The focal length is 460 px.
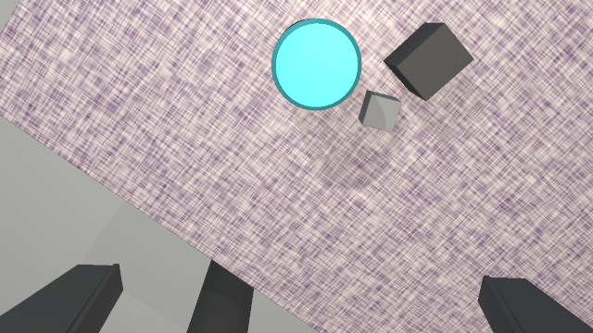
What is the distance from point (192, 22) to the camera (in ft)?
1.521

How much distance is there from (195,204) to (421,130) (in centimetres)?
26.6

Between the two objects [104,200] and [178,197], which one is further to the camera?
[104,200]

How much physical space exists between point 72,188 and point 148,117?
107.5cm

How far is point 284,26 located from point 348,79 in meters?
0.129

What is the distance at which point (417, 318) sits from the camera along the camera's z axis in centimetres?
57.4

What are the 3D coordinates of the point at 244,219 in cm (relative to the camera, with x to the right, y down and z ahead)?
(-6.0, 6.2, 53.1)

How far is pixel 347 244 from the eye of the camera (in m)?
0.541

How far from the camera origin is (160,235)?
1.470 metres

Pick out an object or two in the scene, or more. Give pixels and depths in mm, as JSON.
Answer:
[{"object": "block", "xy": [428, 59], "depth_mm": 412}, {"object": "can", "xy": [316, 64], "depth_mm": 369}, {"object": "cube", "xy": [379, 111], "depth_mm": 460}]

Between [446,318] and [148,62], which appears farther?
[446,318]

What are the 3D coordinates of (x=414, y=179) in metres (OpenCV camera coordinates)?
(0.133, 0.015, 0.517)

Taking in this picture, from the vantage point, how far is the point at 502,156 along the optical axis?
510 millimetres

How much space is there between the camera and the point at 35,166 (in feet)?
4.583

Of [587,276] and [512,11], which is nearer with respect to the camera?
[512,11]

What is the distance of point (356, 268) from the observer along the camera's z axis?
0.551 meters

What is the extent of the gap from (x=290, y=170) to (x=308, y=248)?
0.099m

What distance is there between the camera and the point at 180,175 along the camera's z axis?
513 mm
